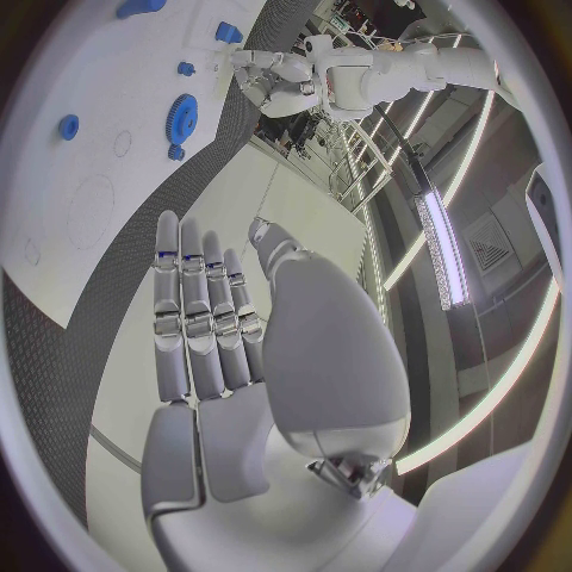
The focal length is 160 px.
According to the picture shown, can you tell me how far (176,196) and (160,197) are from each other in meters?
0.059

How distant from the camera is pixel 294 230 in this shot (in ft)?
3.926

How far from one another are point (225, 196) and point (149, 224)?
2.944 feet

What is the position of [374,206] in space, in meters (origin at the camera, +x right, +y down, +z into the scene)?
(1.989, -1.321, 2.891)

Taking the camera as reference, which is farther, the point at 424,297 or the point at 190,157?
the point at 424,297

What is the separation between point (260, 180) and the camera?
3.473 feet

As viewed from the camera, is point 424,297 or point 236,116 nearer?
point 236,116

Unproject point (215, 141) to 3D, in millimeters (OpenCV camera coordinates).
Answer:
(-148, -260, 289)

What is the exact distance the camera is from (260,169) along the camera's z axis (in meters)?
1.049

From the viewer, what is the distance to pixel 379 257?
2404mm

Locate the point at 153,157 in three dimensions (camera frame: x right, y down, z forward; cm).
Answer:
(-16.1, -12.9, 14.0)

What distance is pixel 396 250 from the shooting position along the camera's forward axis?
2.370 meters

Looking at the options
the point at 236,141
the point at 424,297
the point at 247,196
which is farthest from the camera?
the point at 424,297

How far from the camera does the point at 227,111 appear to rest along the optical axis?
0.253 meters

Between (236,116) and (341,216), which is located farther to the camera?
(341,216)

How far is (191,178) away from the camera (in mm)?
278

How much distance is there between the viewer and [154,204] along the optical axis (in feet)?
0.631

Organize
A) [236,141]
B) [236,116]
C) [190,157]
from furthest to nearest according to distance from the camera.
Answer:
1. [236,141]
2. [236,116]
3. [190,157]

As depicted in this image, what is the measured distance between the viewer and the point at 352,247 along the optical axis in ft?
4.609

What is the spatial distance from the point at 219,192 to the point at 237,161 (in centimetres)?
22.8

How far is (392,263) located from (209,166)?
9.822 ft

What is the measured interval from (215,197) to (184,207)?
76.1 cm

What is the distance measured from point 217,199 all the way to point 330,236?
0.926 meters
